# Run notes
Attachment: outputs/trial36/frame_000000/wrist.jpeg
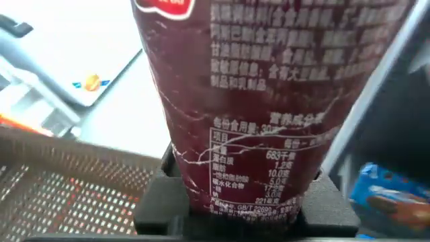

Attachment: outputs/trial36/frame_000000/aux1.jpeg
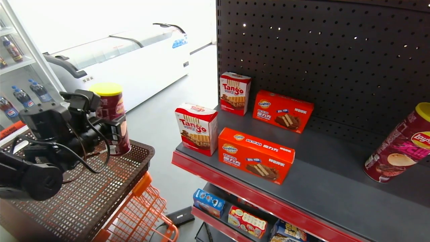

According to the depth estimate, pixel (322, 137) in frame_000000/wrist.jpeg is 4.7 cm from the camera.
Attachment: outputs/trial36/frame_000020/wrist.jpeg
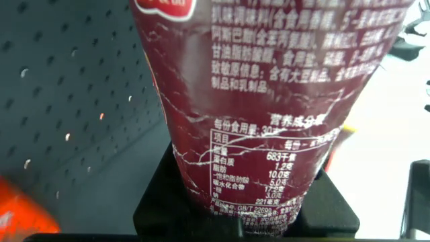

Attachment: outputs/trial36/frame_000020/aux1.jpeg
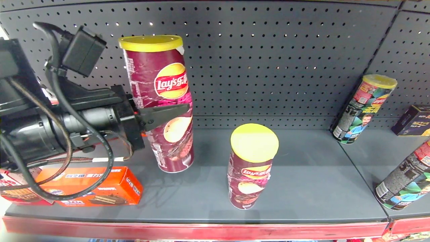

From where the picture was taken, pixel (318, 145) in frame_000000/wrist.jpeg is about 4.8 cm away.
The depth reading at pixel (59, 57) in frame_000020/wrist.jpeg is 21.6 cm.
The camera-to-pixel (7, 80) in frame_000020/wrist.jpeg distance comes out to 18.8 cm.
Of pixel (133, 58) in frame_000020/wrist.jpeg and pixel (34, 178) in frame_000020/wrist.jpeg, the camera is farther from pixel (133, 58) in frame_000020/wrist.jpeg.
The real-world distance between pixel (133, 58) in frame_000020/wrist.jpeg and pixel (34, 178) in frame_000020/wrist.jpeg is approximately 18.2 cm.
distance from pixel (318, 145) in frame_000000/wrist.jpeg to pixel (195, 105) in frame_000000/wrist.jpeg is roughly 2.8 cm
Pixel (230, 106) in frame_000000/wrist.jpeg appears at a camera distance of 4.2 cm.
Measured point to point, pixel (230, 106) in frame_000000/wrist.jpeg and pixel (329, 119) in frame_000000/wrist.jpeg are 2.0 cm apart.
